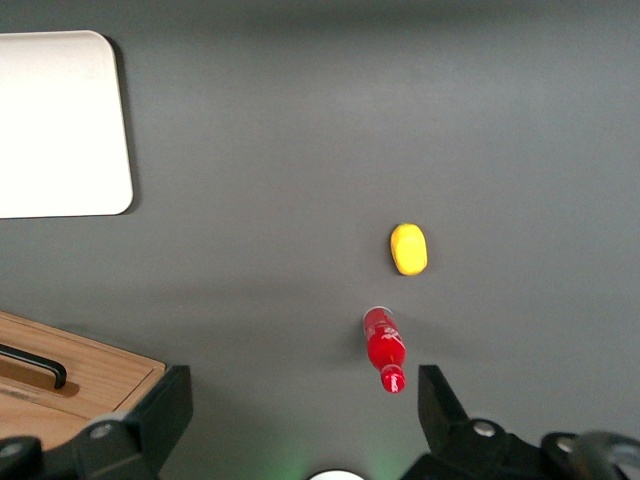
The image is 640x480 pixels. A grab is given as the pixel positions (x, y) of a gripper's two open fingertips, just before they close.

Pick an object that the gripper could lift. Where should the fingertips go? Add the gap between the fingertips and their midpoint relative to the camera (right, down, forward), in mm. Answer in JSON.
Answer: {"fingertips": [[370, 371], [408, 361]], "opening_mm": 48, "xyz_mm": [81, 157, 480]}

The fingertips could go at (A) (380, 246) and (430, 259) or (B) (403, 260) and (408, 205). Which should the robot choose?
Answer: A

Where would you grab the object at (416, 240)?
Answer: [[384, 251], [428, 243]]

